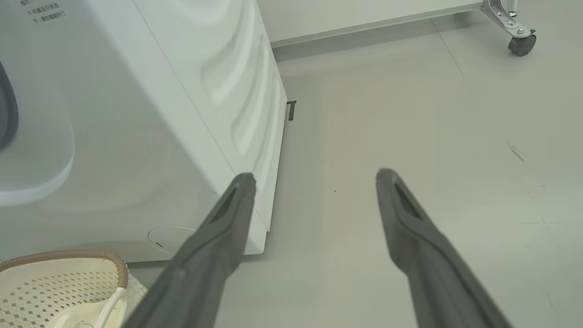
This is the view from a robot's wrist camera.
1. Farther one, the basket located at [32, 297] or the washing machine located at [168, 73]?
The basket.
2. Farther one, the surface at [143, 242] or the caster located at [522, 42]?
The caster located at [522, 42].
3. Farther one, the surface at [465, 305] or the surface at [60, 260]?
The surface at [60, 260].
